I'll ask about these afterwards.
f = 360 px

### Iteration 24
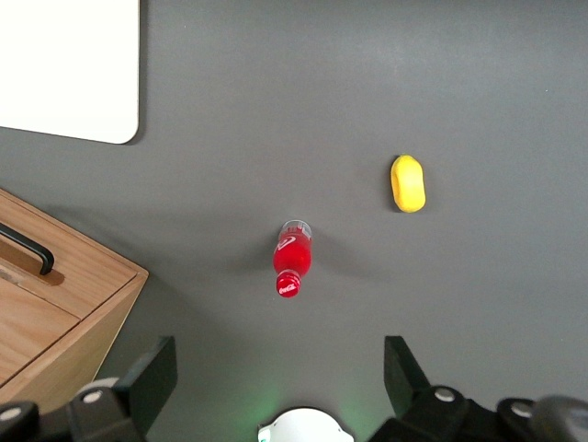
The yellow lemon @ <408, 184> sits 505 mm from the camera.

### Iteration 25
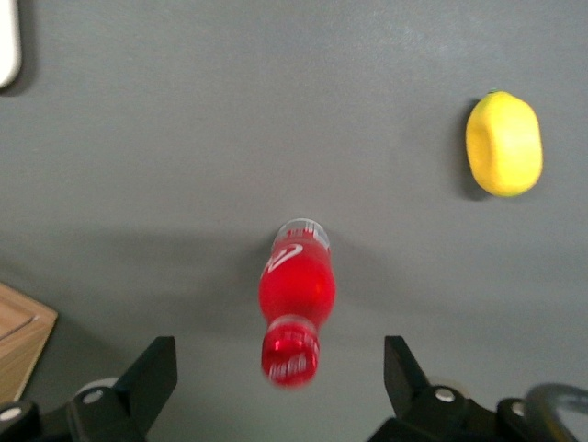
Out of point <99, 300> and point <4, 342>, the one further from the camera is point <99, 300>.

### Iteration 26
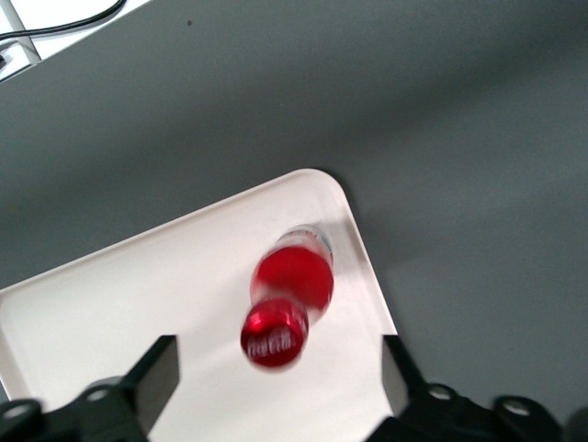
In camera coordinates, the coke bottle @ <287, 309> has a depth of 157 mm.
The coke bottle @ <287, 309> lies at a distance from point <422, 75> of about 247 mm.
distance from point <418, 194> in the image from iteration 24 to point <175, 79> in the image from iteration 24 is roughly 393 mm
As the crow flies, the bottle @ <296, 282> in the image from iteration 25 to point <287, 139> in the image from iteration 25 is 154 mm.
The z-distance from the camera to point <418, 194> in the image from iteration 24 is 507 mm.
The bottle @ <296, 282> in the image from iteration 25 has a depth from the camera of 209 mm.
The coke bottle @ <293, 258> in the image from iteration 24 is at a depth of 445 mm.
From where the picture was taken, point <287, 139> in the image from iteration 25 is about 318 mm away.
